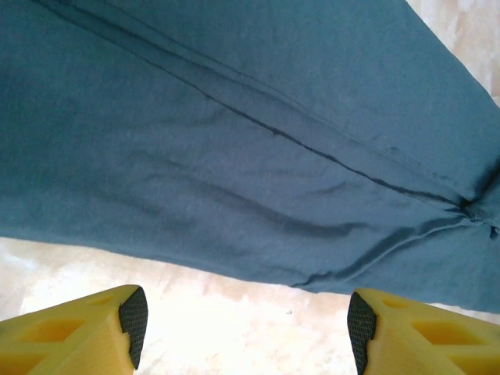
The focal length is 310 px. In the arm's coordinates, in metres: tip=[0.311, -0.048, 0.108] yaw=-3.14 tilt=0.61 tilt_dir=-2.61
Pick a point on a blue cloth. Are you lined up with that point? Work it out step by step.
Blue cloth: at (306, 144)
Spot straight below the gripper: (161, 227)
Gap right in the picture ~ 0.104 m
Gap up in the picture ~ 0.046 m
Picture right, in the arm's axes = (cos(yaw), sin(yaw)) = (cos(-3.14), sin(-3.14)) = (-1.000, -0.002)
Picture up, in the arm's axes = (-sin(yaw), cos(yaw)) = (0.002, -1.000)
Move = gap right * picture right + gap up * picture up = 0.104 * (-1.000, -0.002) + 0.046 * (0.002, -1.000) = (-0.104, -0.046) m
Goal = tip + move = (0.311, -0.048) + (-0.104, -0.046) = (0.207, -0.094) m
Distance to move = sqrt((-0.104)**2 + (-0.046)**2) = 0.114 m
Lined up (within 0.02 m)? 0.114 >= 0.02, so no
